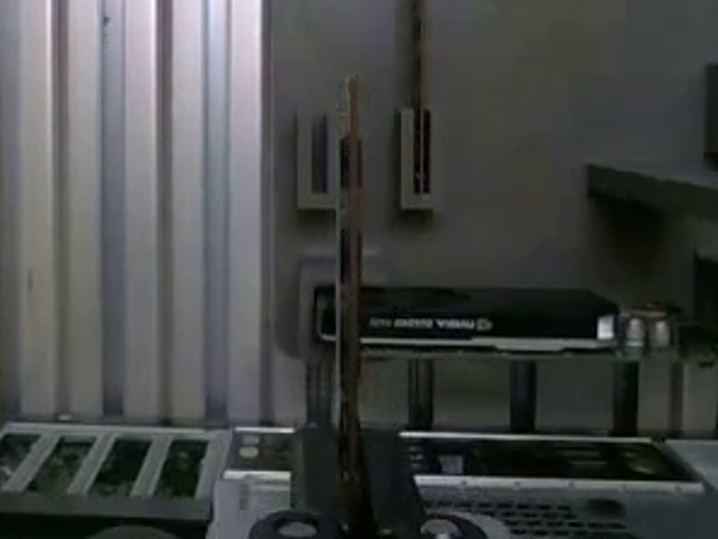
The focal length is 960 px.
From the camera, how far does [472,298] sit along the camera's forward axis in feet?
1.019

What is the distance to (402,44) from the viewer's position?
34.6 cm

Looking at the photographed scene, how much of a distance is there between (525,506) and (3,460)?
0.560 ft

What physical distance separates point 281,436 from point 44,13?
18.1 centimetres

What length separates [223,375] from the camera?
0.369m

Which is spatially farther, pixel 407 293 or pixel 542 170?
pixel 542 170

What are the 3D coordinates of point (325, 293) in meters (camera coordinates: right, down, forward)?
(-0.011, 0.007, 0.312)

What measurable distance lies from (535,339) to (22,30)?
0.215m

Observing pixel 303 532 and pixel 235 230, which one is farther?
pixel 235 230

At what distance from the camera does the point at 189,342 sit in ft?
1.200

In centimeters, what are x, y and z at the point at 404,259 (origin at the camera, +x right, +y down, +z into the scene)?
(1.7, -0.4, 35.8)

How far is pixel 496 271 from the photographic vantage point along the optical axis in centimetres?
36.2

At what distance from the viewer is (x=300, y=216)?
0.354 m

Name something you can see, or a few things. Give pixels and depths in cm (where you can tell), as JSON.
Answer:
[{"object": "grey holder", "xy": [520, 180], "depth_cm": 35.8}, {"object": "ram", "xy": [349, 252]}]

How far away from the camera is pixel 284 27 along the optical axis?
1.128ft

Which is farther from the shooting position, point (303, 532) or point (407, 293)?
point (407, 293)

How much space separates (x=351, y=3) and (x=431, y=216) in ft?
0.274

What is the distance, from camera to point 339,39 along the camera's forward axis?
0.345m
